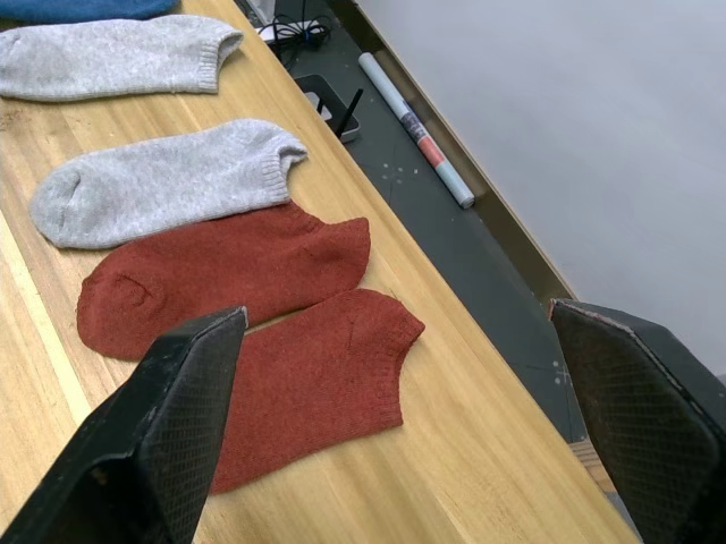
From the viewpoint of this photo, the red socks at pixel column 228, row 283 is 28.7 cm away.
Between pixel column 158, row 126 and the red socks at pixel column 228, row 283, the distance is 15.3 cm.
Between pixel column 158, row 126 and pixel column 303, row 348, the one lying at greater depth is pixel column 158, row 126.
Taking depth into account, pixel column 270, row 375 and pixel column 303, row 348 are 2.7 cm apart.
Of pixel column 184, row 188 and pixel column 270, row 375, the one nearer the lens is pixel column 270, row 375.
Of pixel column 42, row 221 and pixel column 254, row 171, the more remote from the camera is pixel column 254, row 171.
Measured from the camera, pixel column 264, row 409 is 25.6 cm away.
